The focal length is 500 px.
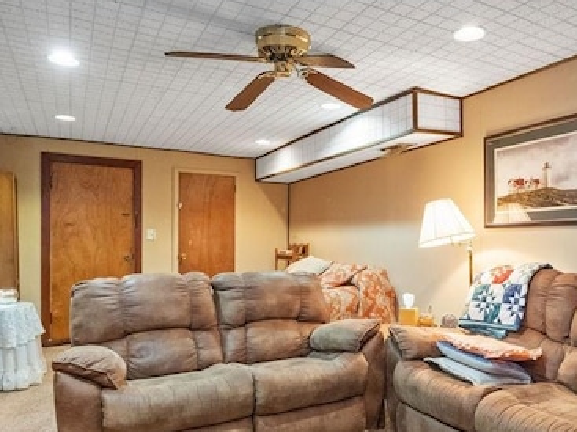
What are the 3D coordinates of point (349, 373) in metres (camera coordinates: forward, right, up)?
(2.73, 0.35, -0.89)

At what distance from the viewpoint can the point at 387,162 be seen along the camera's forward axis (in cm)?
482

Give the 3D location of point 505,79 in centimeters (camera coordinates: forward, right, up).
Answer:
(336, 153, 97)

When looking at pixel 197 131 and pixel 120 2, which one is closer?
pixel 120 2

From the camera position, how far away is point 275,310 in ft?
10.6

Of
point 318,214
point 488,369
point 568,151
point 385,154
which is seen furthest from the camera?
point 318,214

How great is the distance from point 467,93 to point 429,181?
2.69 feet

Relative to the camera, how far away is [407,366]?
269 cm

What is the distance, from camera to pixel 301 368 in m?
2.68

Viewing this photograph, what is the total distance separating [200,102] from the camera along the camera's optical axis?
4.33 m

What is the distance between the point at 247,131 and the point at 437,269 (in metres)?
2.46

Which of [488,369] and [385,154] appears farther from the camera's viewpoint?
[385,154]

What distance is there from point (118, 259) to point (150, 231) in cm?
49

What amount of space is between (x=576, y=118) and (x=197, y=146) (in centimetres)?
450

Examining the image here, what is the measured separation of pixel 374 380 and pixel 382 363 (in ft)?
0.37

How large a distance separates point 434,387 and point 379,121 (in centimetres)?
236

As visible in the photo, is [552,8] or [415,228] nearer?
[552,8]

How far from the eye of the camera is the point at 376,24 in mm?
2654

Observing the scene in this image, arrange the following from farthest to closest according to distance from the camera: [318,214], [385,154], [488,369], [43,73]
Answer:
1. [318,214]
2. [385,154]
3. [43,73]
4. [488,369]

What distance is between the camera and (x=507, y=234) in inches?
132

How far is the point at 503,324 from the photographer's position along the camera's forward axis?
2692mm

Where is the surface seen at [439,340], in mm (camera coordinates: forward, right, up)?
(2701, 862, -709)

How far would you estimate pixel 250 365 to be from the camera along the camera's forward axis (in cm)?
299
